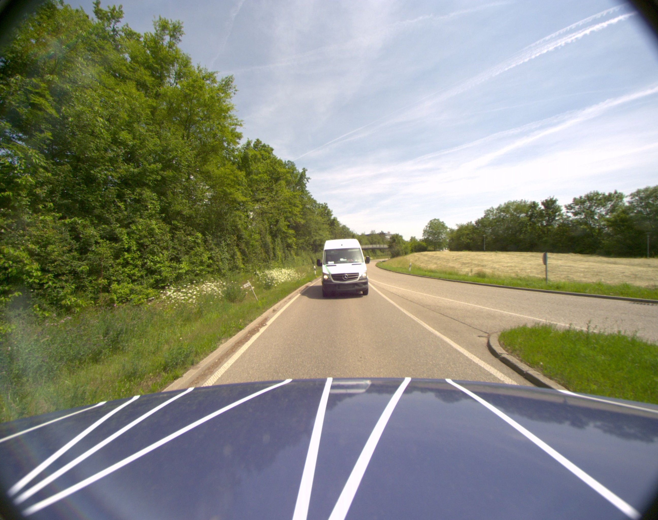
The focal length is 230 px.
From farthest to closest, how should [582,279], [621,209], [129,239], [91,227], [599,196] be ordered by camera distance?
1. [599,196]
2. [621,209]
3. [582,279]
4. [129,239]
5. [91,227]

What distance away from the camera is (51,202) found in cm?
644

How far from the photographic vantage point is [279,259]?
74.8 feet

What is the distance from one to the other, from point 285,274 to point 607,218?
47.0 meters

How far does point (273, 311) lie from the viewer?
7.55 m

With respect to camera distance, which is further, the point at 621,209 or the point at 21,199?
the point at 621,209

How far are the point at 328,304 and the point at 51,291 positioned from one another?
757 centimetres

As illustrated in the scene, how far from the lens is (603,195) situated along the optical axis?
37474 millimetres

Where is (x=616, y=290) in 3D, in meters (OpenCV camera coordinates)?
(10.90, 1.07, 8.79)

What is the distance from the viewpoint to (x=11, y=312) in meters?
5.33

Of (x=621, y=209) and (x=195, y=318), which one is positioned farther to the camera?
(x=621, y=209)

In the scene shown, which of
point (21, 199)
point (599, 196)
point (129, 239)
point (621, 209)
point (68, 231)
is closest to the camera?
point (21, 199)

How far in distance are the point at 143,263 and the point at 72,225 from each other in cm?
230

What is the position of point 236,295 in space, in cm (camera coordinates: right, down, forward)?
(-421, 148, 1041)

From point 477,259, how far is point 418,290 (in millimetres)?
19194

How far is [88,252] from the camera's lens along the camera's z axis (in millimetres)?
6865

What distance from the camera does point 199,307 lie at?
25.4 ft

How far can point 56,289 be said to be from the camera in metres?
5.97

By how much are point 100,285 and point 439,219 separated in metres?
79.8

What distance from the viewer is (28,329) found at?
17.3 feet

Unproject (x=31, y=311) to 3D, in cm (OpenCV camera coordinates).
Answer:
(-716, 116, 553)

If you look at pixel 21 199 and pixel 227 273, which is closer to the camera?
pixel 21 199

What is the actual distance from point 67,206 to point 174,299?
3.87m
